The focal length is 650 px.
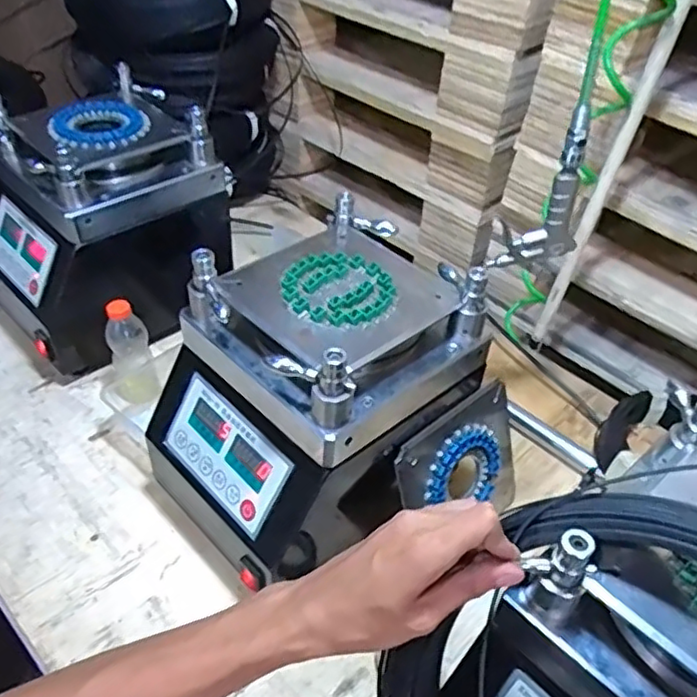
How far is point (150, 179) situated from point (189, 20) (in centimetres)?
39.0

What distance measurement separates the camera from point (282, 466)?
0.568 metres

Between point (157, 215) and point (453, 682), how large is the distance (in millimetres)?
647

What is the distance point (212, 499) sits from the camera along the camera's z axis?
24.34 inches

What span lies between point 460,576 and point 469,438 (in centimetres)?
29.7

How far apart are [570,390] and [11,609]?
75.0 cm

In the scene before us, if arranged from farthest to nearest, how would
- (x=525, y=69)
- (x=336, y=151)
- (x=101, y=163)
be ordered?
(x=336, y=151), (x=525, y=69), (x=101, y=163)

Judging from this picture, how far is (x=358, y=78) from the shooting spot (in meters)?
1.211

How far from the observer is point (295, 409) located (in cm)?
54.1

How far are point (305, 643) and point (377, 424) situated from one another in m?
0.218

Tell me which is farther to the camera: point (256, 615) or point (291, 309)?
point (291, 309)

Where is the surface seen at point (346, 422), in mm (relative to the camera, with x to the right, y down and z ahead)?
(-2, 62, 526)

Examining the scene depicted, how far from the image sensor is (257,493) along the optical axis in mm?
580

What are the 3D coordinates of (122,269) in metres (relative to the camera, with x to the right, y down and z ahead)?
(-0.297, -0.101, 0.863)

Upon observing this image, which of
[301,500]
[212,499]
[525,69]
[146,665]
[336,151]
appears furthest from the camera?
[336,151]

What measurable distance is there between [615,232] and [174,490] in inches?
30.64

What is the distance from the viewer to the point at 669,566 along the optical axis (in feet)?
1.300

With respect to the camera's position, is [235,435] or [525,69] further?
[525,69]

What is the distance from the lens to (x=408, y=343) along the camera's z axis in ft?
1.954

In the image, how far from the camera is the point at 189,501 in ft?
2.358

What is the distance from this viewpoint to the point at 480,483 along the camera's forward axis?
27.87 inches

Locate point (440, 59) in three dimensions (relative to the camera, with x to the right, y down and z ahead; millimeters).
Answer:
(144, -449, 1070)

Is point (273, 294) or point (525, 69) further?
point (525, 69)
